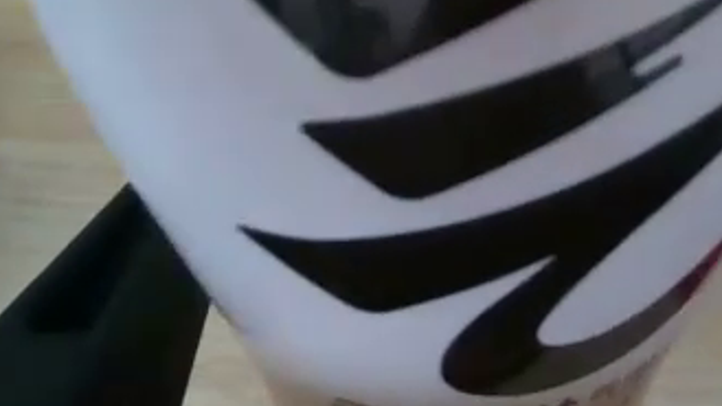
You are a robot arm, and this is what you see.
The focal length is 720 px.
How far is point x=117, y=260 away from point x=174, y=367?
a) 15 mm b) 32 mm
a)
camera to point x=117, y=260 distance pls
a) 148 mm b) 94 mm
b)
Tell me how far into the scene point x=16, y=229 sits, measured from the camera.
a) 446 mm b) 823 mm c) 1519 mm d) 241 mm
d)
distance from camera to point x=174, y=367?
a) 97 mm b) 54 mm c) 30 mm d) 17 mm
a)
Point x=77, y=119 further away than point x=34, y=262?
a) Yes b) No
a)
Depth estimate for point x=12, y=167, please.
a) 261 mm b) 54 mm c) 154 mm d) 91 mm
a)
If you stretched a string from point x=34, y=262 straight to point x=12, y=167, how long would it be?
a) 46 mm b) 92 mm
a)
